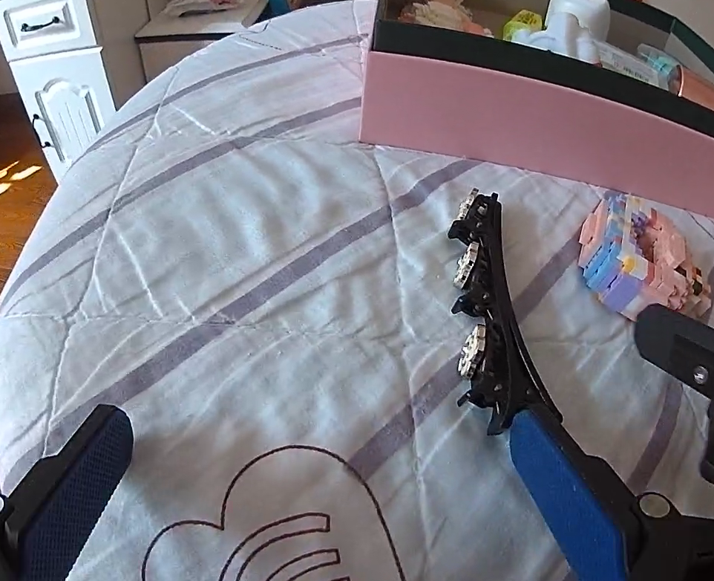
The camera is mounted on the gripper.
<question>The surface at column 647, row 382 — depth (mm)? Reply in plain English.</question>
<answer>I'd estimate 136 mm.</answer>
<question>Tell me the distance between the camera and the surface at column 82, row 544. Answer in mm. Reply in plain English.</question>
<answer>That's 73 mm.</answer>
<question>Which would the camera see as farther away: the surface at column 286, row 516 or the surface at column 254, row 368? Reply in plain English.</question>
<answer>That's the surface at column 254, row 368.</answer>
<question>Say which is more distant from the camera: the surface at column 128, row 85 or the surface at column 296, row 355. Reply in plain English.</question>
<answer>The surface at column 128, row 85 is deeper.</answer>
